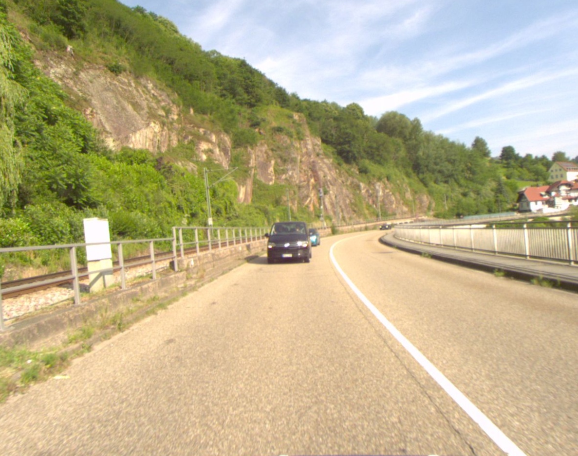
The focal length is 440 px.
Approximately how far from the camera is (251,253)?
27669mm

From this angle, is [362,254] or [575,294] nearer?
[575,294]

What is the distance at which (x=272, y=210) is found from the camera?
71.0 m

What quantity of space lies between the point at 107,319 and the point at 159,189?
3619 cm

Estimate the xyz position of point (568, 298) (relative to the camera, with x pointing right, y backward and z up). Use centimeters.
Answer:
(564, -903, -144)

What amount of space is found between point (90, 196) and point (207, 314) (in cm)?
2313

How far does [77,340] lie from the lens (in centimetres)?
675

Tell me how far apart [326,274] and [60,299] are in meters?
8.36

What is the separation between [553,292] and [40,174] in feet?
76.9

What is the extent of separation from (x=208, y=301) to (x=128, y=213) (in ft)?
86.6

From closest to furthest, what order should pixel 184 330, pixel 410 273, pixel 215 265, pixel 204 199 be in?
pixel 184 330 → pixel 410 273 → pixel 215 265 → pixel 204 199

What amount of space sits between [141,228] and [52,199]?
551 centimetres

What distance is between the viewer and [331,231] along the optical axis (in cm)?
6765

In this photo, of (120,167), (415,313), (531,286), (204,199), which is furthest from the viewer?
(204,199)

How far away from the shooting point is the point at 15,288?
1266cm

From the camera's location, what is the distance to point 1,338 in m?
5.88

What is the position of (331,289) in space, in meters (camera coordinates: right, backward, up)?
(1.11, -11.89, -1.65)

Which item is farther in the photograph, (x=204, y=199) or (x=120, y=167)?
(x=204, y=199)

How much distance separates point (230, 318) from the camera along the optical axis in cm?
847

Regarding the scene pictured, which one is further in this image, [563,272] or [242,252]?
[242,252]

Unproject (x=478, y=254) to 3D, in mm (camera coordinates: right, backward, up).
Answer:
(7683, -18102, -1080)

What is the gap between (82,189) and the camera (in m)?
29.6

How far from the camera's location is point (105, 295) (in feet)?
30.5
